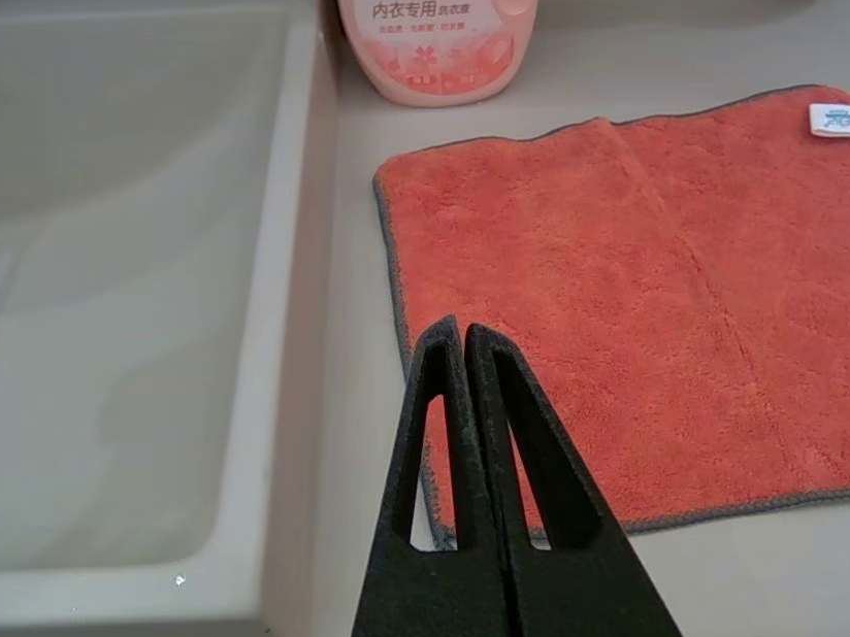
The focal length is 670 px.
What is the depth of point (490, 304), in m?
0.291
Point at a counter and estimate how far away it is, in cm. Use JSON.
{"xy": [840, 585], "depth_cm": 23.1}
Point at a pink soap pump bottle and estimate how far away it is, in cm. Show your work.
Location: (437, 44)
Edge pixels: (354, 53), (525, 53)
Apparent size = 525 − 354 = 171 px
Actual size ≈ 9.0 cm
Distance from the camera = focal length × actual size / apparent size = 670 × 9.0 / 171 = 35.3 cm
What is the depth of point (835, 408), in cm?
26.4
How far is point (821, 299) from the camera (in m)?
0.293
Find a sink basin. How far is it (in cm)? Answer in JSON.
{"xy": [15, 410], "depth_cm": 32.7}
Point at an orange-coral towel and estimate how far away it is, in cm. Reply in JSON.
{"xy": [706, 308], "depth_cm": 29.0}
